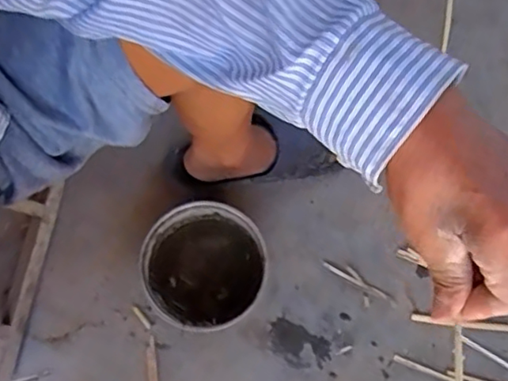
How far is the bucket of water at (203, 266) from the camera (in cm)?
80.7
